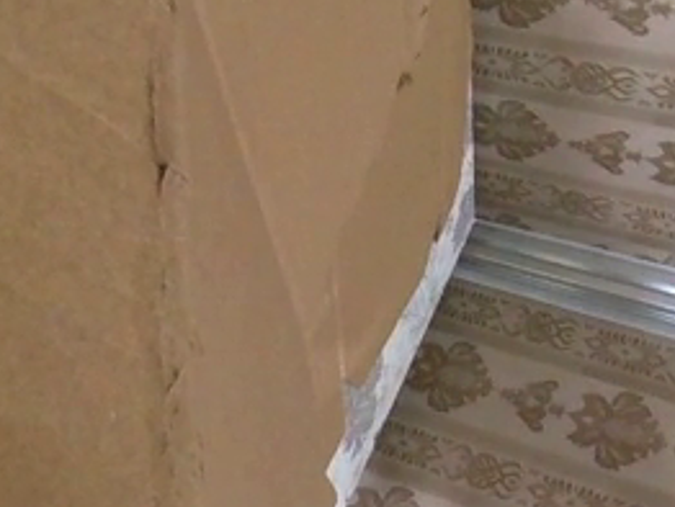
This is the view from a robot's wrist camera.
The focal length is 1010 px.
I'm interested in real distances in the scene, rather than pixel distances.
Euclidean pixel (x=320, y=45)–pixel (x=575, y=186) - 42 cm
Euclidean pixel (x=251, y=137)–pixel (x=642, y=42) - 37 cm
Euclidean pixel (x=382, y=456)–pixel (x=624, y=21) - 38 cm
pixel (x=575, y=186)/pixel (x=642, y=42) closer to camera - pixel (x=642, y=42)
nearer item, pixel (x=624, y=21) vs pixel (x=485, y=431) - pixel (x=624, y=21)
